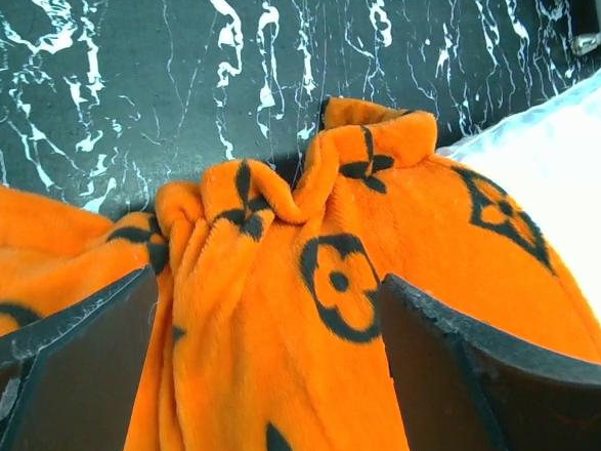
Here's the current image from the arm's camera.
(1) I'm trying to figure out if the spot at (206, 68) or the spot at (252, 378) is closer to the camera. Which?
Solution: Looks like the spot at (252, 378).
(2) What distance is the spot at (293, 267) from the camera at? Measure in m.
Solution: 0.214 m.
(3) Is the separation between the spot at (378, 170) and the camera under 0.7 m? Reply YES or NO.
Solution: YES
